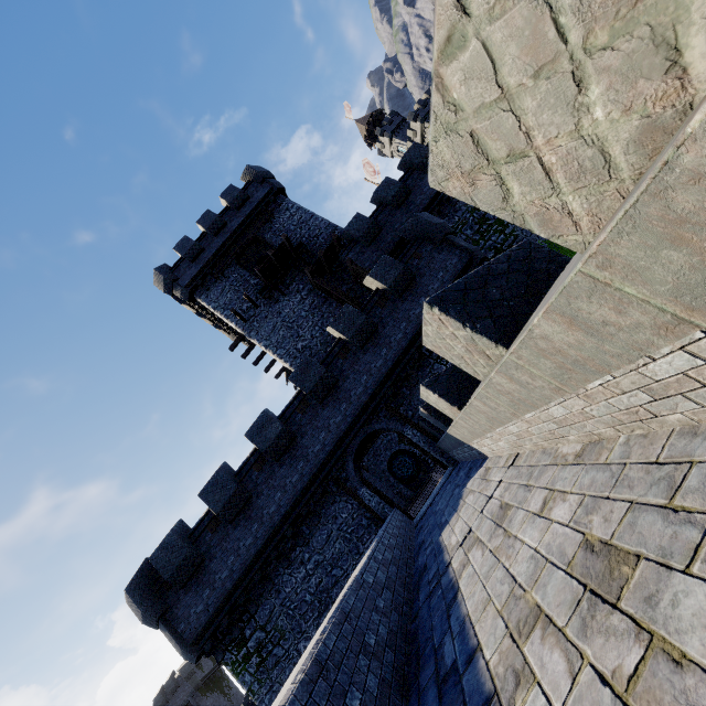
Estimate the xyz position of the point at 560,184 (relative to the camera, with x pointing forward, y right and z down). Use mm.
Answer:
(1627, 958, -775)

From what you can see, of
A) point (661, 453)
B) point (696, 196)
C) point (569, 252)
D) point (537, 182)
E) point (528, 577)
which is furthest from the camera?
point (569, 252)

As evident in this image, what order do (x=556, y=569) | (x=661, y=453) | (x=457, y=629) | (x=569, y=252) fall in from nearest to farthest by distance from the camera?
(x=661, y=453) < (x=556, y=569) < (x=457, y=629) < (x=569, y=252)

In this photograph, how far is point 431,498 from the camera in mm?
14328

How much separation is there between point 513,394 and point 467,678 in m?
2.34

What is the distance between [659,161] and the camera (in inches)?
43.0

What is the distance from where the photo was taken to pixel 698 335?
151cm

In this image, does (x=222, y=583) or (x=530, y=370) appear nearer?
(x=530, y=370)

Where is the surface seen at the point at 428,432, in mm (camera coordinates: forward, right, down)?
(14625, 3131, 3313)

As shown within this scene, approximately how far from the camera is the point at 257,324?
23031 millimetres

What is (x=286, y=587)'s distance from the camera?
1390 centimetres

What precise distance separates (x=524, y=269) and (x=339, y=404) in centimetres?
1225

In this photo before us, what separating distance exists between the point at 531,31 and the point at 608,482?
2.72 meters

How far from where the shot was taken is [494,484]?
18.9ft

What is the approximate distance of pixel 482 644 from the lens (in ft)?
9.04

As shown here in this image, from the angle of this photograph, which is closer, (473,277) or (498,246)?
(473,277)

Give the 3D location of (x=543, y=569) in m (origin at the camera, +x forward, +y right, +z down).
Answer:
(2.62, 1.41, 1.61)

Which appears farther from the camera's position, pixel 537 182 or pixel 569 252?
pixel 569 252

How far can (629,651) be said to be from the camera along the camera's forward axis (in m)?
1.53

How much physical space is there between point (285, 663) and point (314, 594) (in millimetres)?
2514

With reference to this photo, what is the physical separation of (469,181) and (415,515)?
679 inches

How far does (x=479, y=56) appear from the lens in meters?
1.39

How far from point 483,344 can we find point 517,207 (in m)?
1.97
